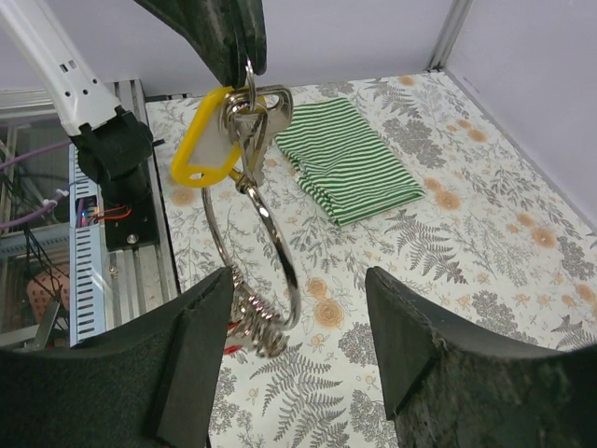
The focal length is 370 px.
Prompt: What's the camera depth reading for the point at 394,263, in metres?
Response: 0.552m

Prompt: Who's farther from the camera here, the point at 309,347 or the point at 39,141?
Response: the point at 39,141

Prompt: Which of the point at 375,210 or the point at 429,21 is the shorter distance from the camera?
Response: the point at 375,210

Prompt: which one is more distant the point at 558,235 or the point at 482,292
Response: the point at 558,235

